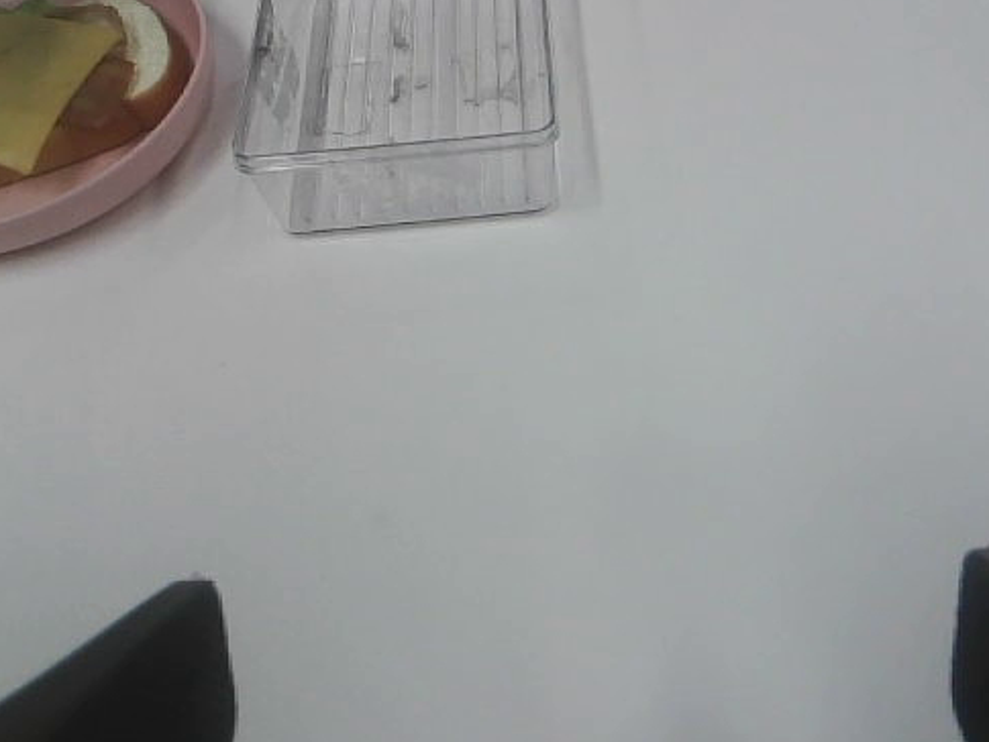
1. Is the gap between the fingertips and the plate at pixel 35,208 smaller than 60 centimetres?
Yes
